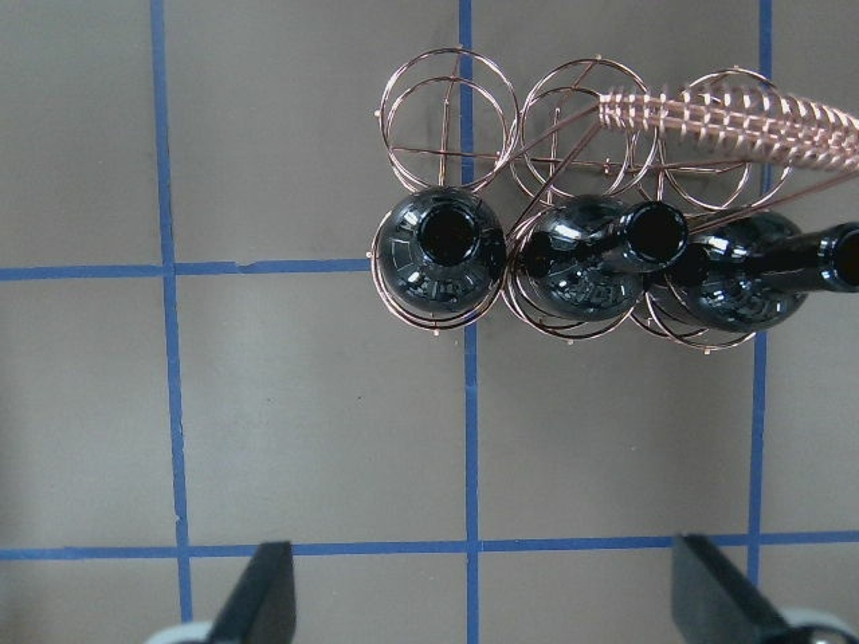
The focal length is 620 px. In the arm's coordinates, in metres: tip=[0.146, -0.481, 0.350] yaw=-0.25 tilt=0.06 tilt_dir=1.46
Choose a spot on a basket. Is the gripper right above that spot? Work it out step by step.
Basket: pixel (448, 108)
Going straight down, the gripper lands at: (452, 378)
Offset right in the picture ≈ 0.001 m
Offset up in the picture ≈ 0.216 m
Picture right, in the arm's axes = (cos(yaw), sin(yaw)) = (cos(-0.25), sin(-0.25)) = (0.969, -0.247)
Picture up, in the arm's axes = (-sin(yaw), cos(yaw)) = (0.247, 0.969)
Move = offset right × picture right + offset up × picture up = 0.001 × (0.969, -0.247) + 0.216 × (0.247, 0.969) = (0.054, 0.209) m
Goal = tip + move = (0.146, -0.481) + (0.054, 0.209) = (0.200, -0.272) m
Length of the move = √(0.054² + 0.209²) = 0.216 m
Lined up (within 0.02 m)? 0.216 ≥ 0.02, so no
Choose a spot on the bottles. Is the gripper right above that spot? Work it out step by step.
Bottles: pixel (440, 256)
Going straight down, the gripper lands at: (452, 378)
Offset right in the picture ≈ -0.009 m
Offset up in the picture ≈ 0.082 m
Picture right, in the arm's axes = (cos(yaw), sin(yaw)) = (cos(-0.25), sin(-0.25)) = (0.969, -0.247)
Picture up, in the arm's axes = (-sin(yaw), cos(yaw)) = (0.247, 0.969)
Move = offset right × picture right + offset up × picture up = -0.009 × (0.969, -0.247) + 0.082 × (0.247, 0.969) = (0.012, 0.082) m
Goal = tip + move = (0.146, -0.481) + (0.012, 0.082) = (0.158, -0.399) m
Length of the move = √(0.012² + 0.082²) = 0.083 m
Lined up (within 0.02 m)? 0.083 ≥ 0.02, so no
